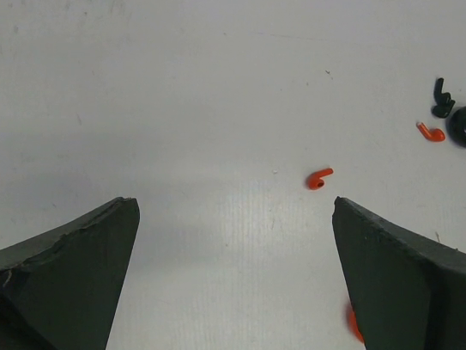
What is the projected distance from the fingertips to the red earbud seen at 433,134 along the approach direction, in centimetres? 18.1 cm
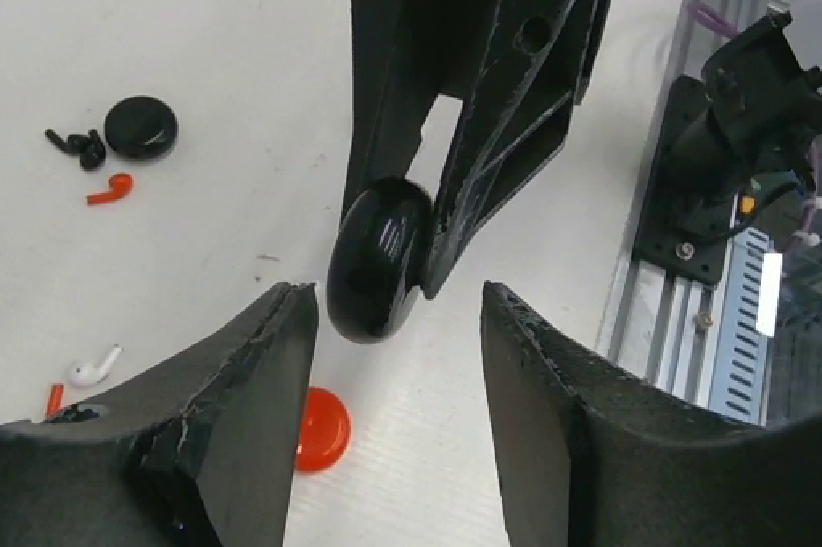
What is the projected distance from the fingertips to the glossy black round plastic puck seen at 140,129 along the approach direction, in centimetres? 24.3 cm
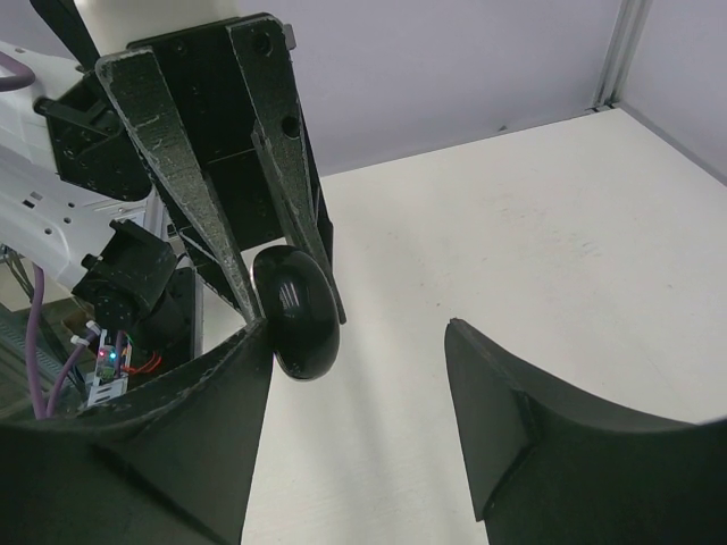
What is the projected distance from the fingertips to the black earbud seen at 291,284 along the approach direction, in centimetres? 0.7 cm
